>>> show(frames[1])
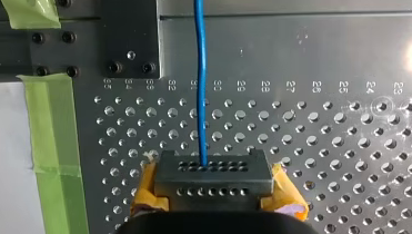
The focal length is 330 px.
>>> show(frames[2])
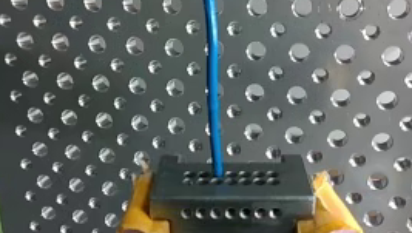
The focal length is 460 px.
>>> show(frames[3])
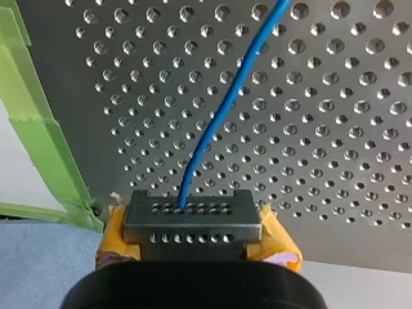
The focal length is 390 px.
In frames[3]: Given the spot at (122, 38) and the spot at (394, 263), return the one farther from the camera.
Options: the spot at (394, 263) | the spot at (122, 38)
the spot at (394, 263)
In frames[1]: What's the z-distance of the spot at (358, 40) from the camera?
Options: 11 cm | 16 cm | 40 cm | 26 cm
26 cm
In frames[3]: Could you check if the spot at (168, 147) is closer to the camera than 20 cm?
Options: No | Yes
No
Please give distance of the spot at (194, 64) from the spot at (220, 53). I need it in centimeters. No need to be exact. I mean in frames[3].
2 cm
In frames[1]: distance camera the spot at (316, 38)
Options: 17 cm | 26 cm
26 cm
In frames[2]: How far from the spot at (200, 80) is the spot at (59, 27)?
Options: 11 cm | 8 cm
8 cm
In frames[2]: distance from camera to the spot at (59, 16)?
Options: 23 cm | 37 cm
23 cm
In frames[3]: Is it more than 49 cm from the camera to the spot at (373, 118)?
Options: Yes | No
No
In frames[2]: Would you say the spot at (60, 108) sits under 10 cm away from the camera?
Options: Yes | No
No
